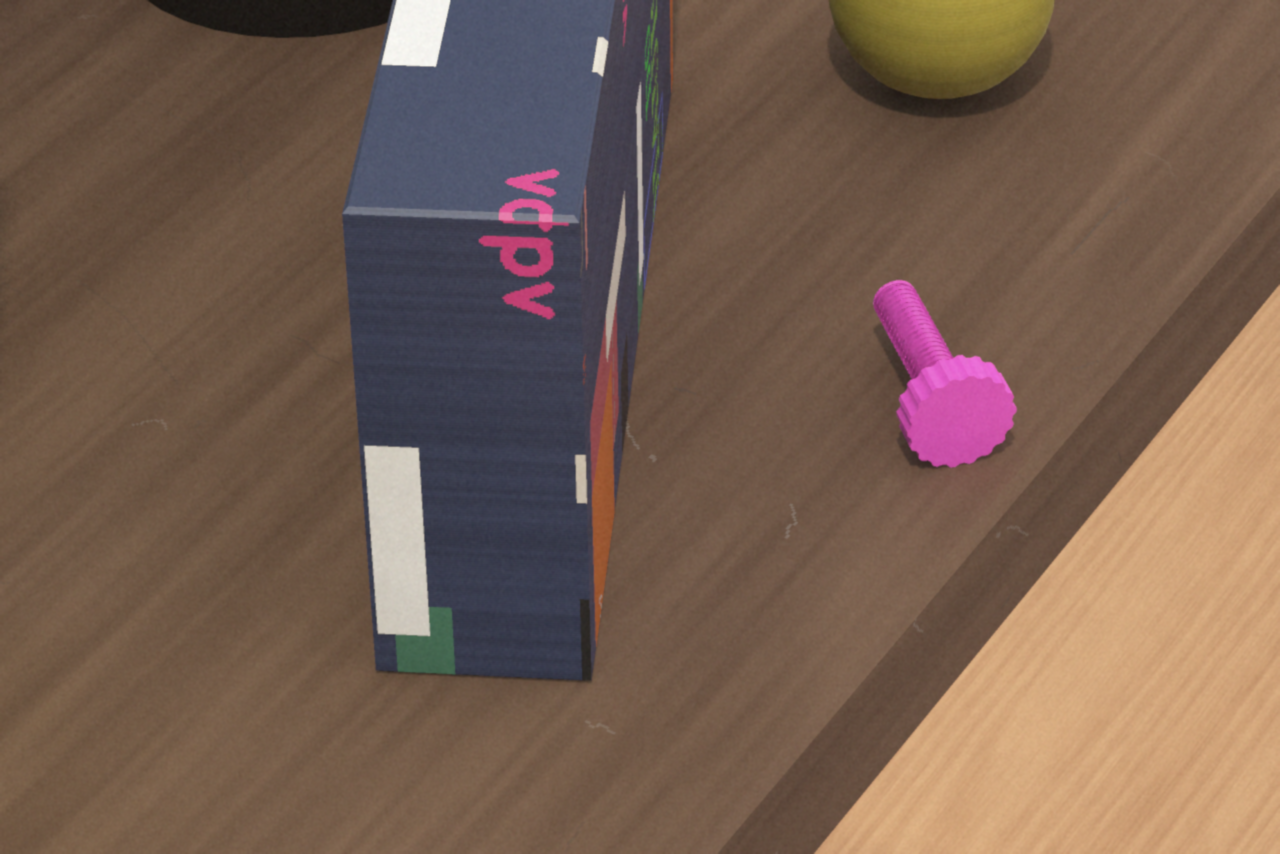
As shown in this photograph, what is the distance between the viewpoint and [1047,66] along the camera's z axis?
762mm

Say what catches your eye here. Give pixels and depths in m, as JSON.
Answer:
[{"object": "box", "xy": [500, 320], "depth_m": 0.584}]

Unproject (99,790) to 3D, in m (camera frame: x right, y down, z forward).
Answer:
(-0.083, 0.056, 0.611)

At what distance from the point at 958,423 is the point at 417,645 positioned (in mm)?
102

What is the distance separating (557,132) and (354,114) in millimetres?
170

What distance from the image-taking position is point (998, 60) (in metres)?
0.734

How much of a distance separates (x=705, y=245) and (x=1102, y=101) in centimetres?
8.8

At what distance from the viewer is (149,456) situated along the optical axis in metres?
0.674

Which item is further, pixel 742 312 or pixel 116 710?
pixel 742 312

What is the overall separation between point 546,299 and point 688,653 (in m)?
0.079

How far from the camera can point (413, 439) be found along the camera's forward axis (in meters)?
0.600

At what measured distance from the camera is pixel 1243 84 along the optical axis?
75.6 cm

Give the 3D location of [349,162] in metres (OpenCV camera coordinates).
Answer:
(-0.054, -0.049, 0.740)

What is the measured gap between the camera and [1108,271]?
28.00 inches

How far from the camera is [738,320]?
0.701 meters

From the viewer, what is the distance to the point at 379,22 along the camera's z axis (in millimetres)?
775

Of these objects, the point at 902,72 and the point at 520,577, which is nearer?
the point at 520,577
